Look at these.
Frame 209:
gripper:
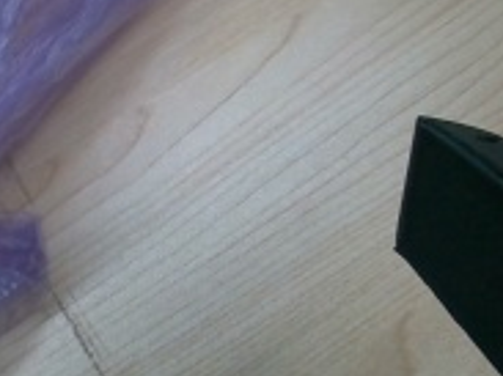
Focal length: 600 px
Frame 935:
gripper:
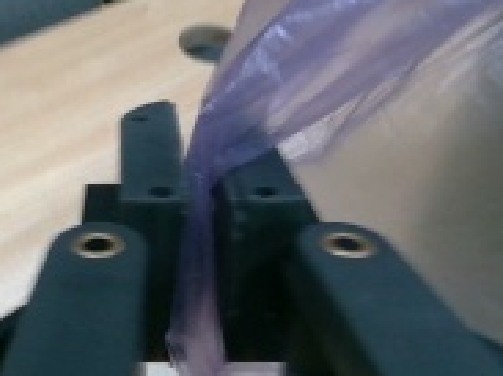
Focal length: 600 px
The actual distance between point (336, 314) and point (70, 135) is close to 29.1 cm.
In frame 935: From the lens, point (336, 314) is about 6.5 cm away.
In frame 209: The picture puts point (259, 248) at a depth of 16.8 cm.
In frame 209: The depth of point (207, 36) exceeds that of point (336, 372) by 5.1 cm.
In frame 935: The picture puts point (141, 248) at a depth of 7.3 cm.
